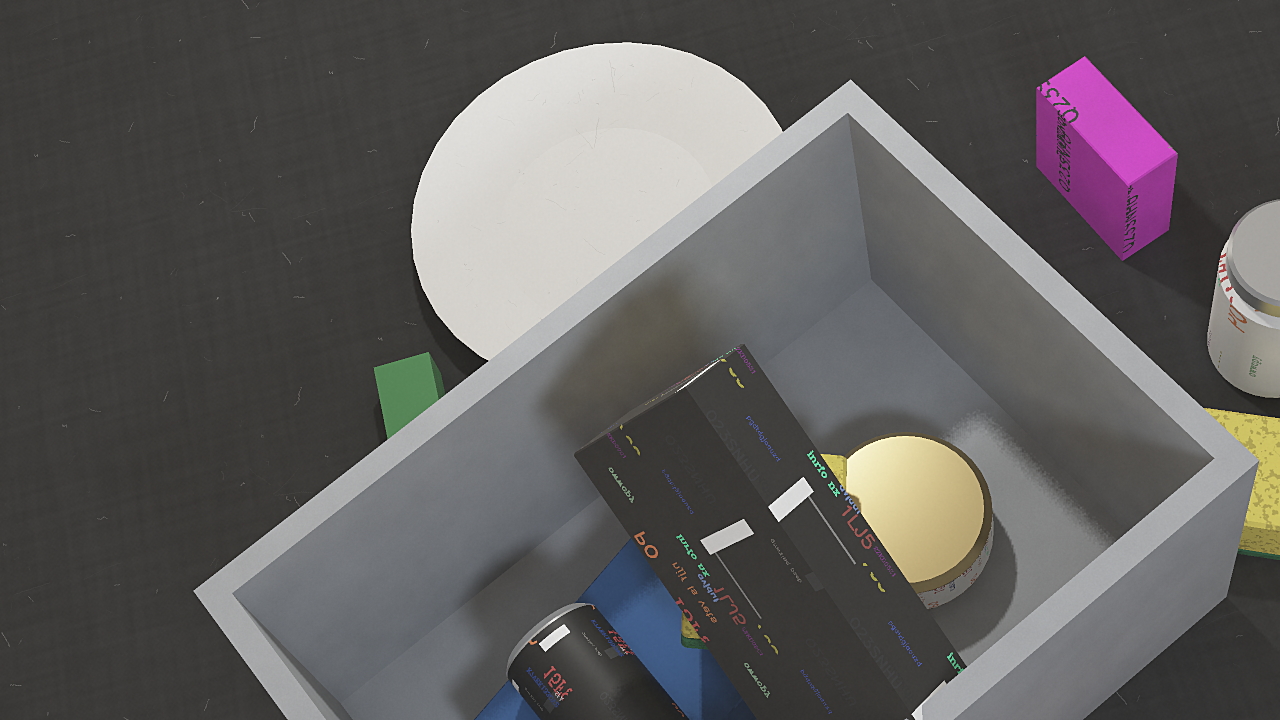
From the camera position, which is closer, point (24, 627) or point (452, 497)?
point (452, 497)

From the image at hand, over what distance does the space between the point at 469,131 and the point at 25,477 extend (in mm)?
310

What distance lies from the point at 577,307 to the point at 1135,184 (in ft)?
0.962

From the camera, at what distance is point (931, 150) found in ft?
3.870

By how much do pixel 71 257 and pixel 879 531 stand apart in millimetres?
504

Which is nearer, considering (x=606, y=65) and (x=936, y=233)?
(x=936, y=233)

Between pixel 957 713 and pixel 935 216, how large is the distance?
242 mm

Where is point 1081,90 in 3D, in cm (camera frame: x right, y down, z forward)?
(22.3, -13.6, 108.9)

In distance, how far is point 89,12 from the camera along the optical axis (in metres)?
1.317

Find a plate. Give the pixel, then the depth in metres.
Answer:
(570, 178), 1.205 metres

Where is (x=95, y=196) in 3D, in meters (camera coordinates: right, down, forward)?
(-0.317, -0.095, 1.257)

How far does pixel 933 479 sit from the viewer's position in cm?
105.6

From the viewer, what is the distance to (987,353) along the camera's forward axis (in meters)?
1.064

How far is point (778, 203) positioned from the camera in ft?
3.343

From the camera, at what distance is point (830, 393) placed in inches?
44.23

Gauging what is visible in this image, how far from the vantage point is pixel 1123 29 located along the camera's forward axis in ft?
3.915

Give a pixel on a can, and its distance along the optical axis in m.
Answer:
(924, 510), 1.050 m

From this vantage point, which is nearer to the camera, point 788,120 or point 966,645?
point 966,645

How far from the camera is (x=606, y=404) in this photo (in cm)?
105.0
